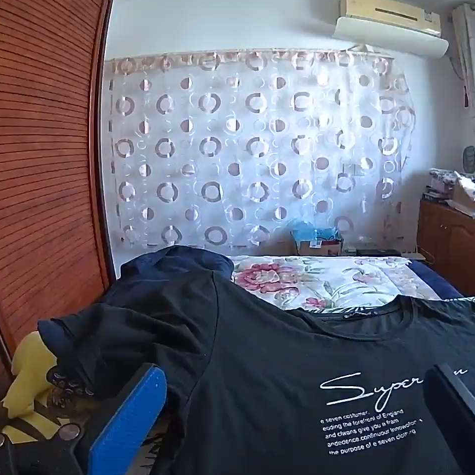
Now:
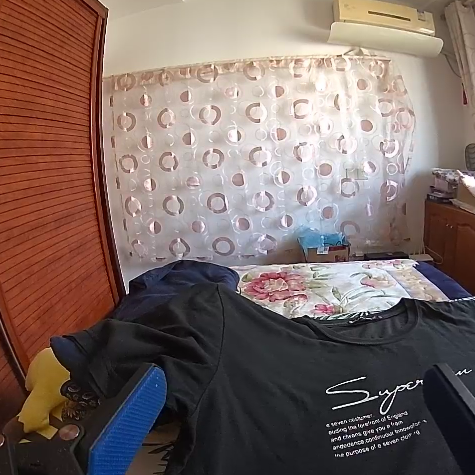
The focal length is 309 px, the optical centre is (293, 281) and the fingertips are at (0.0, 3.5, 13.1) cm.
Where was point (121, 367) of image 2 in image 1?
[111, 355]
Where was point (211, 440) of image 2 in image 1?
[201, 434]
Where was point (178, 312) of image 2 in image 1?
[171, 299]
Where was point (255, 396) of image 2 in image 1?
[247, 389]
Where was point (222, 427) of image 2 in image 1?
[213, 421]
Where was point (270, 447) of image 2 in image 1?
[263, 442]
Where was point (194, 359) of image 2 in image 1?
[187, 349]
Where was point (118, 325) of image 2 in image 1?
[109, 310]
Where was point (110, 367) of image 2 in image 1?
[98, 354]
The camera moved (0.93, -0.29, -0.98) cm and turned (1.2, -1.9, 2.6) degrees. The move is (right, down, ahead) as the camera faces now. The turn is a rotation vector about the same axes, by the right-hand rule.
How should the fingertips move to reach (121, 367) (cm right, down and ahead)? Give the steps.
In image 1: (111, 355)
Lens distortion: too large to triangulate
Depth: about 23.7 cm
Right of the camera: about -15.3 cm
Down from the camera: about 7.7 cm
From the fingertips = (right, down, depth) - fingertips = (-15.3, 7.7, 23.7) - (0.0, 3.5, 13.1) = (-15.3, 4.2, 10.6) cm
Would the fingertips close on that exact spot? no
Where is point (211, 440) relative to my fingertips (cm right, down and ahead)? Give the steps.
In image 1: (201, 434)
Lens distortion: too large to triangulate
Depth: about 24.7 cm
Right of the camera: about -7.5 cm
Down from the camera: about 14.5 cm
From the fingertips = (right, down, depth) - fingertips = (-7.5, 14.5, 24.7) - (0.0, 3.5, 13.1) = (-7.5, 11.0, 11.6) cm
Would the fingertips close on that exact spot? no
